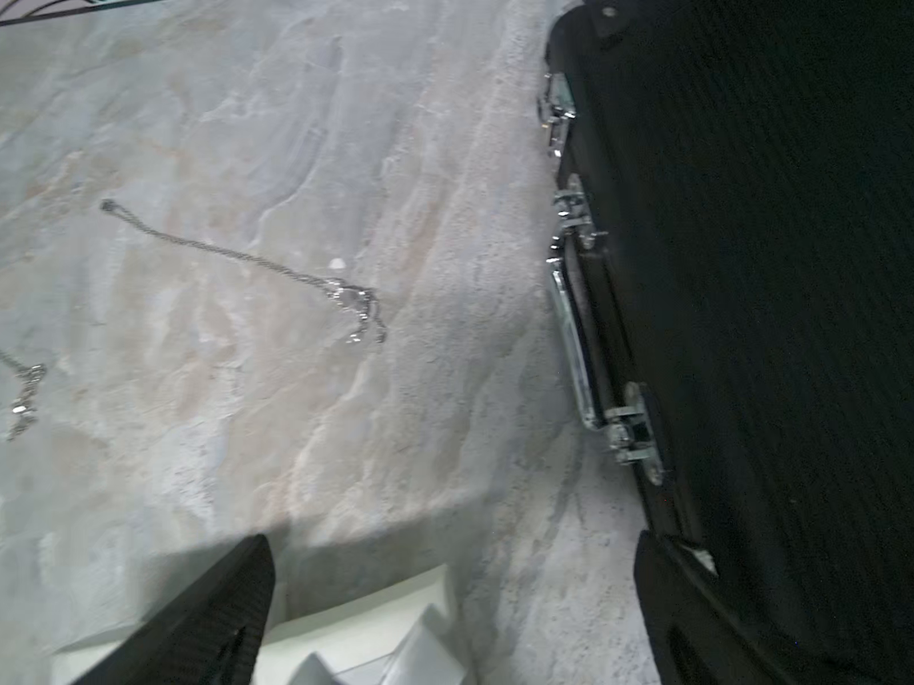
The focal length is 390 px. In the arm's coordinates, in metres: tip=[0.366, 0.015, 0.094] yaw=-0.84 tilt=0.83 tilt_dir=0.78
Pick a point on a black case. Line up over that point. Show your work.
Black case: at (778, 298)
Spot straight below the gripper: (458, 529)
Error right in the picture ≈ 0.117 m
Error up in the picture ≈ 0.075 m
Picture right, in the arm's axes = (cos(yaw), sin(yaw)) = (cos(-0.84), sin(-0.84)) = (0.667, -0.745)
Picture up, in the arm's axes = (-sin(yaw), cos(yaw)) = (0.745, 0.667)
Move = error right × picture right + error up × picture up = 0.117 × (0.667, -0.745) + 0.075 × (0.745, 0.667) = (0.134, -0.037) m
Target = tip + move = (0.366, 0.015) + (0.134, -0.037) = (0.500, -0.022) m
Distance to move = √(0.134² + (-0.037)²) = 0.139 m
Lined up to begin with (within 0.02 m)? 0.139 ≥ 0.02, so no
